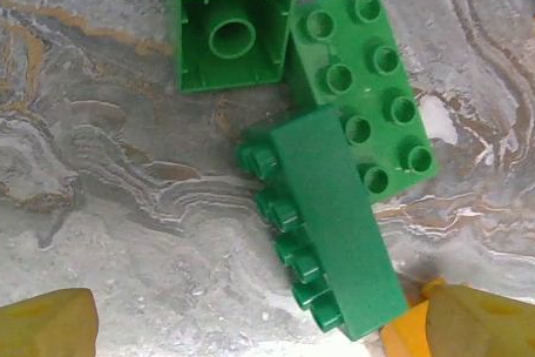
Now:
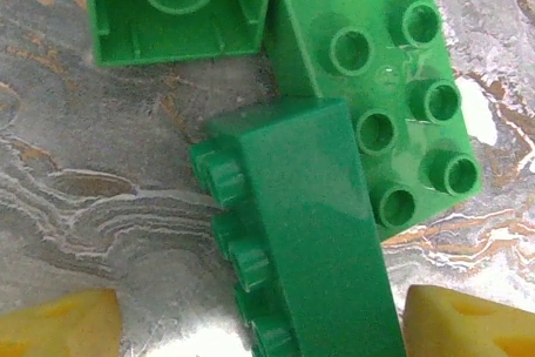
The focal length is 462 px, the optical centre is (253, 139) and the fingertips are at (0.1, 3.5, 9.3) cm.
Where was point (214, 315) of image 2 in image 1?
[253, 265]
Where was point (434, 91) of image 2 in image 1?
[397, 103]
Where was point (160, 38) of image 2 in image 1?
[217, 74]
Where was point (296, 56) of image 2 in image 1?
[304, 83]
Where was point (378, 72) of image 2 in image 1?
[359, 91]
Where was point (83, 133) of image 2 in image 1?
[166, 137]
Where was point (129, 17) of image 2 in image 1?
[198, 62]
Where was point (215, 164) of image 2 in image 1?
[257, 150]
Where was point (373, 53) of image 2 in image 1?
[354, 79]
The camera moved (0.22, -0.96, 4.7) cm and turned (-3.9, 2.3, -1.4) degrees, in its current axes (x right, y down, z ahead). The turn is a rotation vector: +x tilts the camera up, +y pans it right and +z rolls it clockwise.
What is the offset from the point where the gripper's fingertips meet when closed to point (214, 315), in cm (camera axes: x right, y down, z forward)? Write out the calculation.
Same point in image 1: (253, 265)
Lens distortion: small
With the camera's turn undone = (253, 265) rotated by (3.9, -2.3, 1.4) degrees = (232, 232)
Disparity in y = 232 − 315 = -83 px
Pixels from centre = 232 − 139 = 93 px
Depth = (focal length × move down − pixels from centre × move ahead) ÷ disparity = (462 × (-0.96) − 93 × 4.7) ÷ (-83) = (-443.52 − 437.1) ÷ (-83) = -880.62 ÷ (-83) = 10.6 cm
Right of the camera = (x − centre x) × depth ÷ focal length = (214 − 253) × 10.6 ÷ 462 = -0.9 cm
Down from the camera = (y − centre y) × depth ÷ focal length = (315 − 139) × 10.6 ÷ 462 = 4.0 cm
From the fingertips = (right, down, depth) − fingertips = (-0.9, 4.0, 10.6) − (0.1, 3.5, 9.3) = (-1.0, 0.5, 1.3) cm
Is that point where the fingertips would close? maybe
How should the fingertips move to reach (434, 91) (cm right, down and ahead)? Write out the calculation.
Same point in image 1: (397, 103)
Lens distortion: small
With the camera's turn undone = (397, 103) rotated by (3.9, -2.3, 1.4) degrees = (379, 75)
Disparity in x = 379 − 434 = -55 px
Pixels from centre = 379 − 253 = 126 px
Depth = (focal length × move right − pixels from centre × move ahead) ÷ disparity = (462 × 0.22 − 126 × 4.7) ÷ (-55) = (101.64 − 592.2) ÷ (-55) = -490.56 ÷ (-55) = 8.9 cm
Right of the camera = (x − centre x) × depth ÷ focal length = (434 − 253) × 8.9 ÷ 462 = 3.5 cm
Down from the camera = (y − centre y) × depth ÷ focal length = (91 − 139) × 8.9 ÷ 462 = -0.9 cm
From the fingertips = (right, down, depth) − fingertips = (3.5, -0.9, 8.9) − (0.1, 3.5, 9.3) = (3.4, -4.4, -0.4) cm
Is that point where the fingertips would close? no
